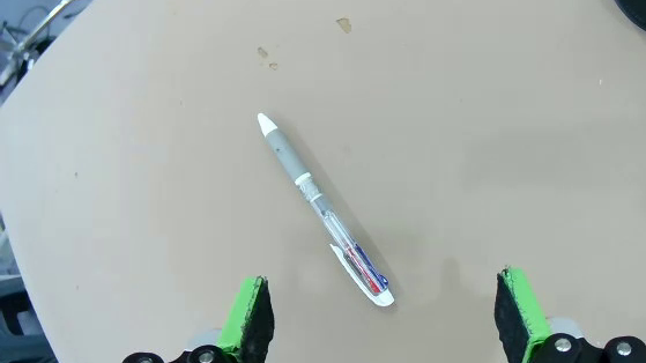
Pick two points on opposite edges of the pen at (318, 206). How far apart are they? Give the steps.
Actual size: about 13.5 cm
Endpoints: (259, 122), (387, 304)
Apparent size = sqrt((387 - 259)^2 + (304 - 122)^2) = 223 px
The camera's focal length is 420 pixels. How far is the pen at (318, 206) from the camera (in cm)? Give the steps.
Depth = focal length * actual size / apparent size = 420 * 13.5 / 223 = 25.4 cm
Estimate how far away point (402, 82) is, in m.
0.25
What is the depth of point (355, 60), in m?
0.26
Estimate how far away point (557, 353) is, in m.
0.09
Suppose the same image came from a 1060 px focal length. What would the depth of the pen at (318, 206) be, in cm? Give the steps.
Depth = focal length * actual size / apparent size = 1060 * 13.5 / 223 = 64.2 cm
